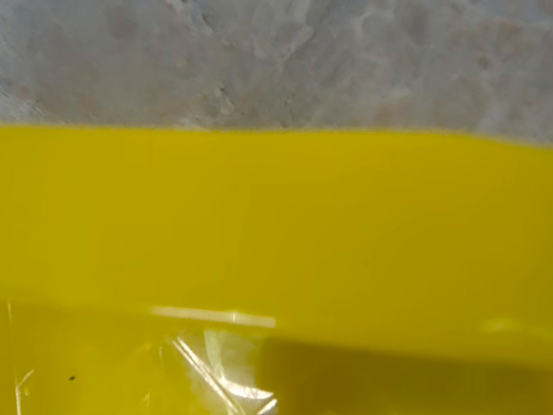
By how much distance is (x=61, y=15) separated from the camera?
0.114 meters

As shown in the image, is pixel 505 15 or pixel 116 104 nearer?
pixel 505 15

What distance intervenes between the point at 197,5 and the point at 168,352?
0.304 ft

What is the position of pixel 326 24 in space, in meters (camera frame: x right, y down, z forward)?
(0.012, -0.041, 0.101)

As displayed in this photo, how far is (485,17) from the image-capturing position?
3.70 inches

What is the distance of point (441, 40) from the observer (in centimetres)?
9.6

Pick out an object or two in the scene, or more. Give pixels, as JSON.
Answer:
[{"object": "bin", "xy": [279, 226]}]

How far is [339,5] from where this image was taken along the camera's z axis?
100 mm

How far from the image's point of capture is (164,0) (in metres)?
0.108

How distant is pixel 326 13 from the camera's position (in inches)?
3.96

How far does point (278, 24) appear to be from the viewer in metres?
0.103

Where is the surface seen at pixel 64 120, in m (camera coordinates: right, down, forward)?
(-0.062, -0.023, 0.118)

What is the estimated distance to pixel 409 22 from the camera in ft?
0.319

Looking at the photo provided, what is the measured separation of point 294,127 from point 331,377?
67 mm

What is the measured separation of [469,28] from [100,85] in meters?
0.096
